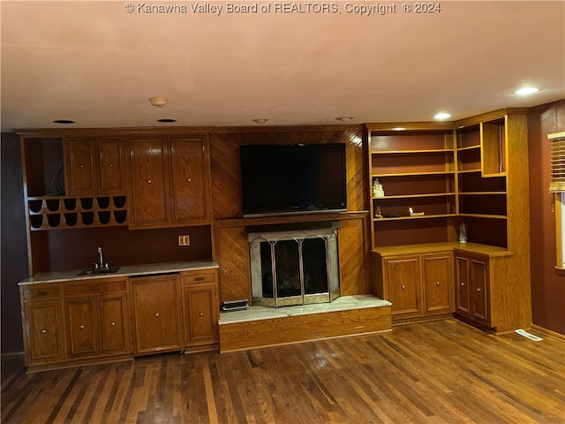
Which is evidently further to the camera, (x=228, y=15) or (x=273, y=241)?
(x=273, y=241)

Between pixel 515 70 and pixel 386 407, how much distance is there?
8.20ft

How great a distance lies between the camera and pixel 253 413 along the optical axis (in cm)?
308

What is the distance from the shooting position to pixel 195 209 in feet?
14.9

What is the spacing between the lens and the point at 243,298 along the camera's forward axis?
4.84 m

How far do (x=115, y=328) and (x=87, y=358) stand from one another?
39cm

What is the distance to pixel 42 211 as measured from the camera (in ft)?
13.8

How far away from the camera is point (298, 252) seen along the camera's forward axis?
4.86m

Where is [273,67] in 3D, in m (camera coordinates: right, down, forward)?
(-0.05, -0.82, 2.37)

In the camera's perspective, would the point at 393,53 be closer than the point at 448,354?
Yes

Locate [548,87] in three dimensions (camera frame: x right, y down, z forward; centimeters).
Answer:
(212, -99, 332)

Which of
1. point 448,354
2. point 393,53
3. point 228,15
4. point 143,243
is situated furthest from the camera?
point 143,243

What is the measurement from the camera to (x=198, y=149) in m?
4.55

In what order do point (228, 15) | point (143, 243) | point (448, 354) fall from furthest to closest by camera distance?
point (143, 243)
point (448, 354)
point (228, 15)

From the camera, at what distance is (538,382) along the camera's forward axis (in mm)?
3346

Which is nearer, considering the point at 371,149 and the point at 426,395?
the point at 426,395

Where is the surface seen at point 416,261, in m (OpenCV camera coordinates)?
(1.56, 0.58, 4.87)

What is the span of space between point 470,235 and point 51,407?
4.82m

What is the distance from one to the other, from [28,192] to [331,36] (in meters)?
3.67

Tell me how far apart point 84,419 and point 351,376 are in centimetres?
215

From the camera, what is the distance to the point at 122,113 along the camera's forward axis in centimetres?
351

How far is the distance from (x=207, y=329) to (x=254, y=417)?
1.49 metres

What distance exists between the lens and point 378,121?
4.77 m
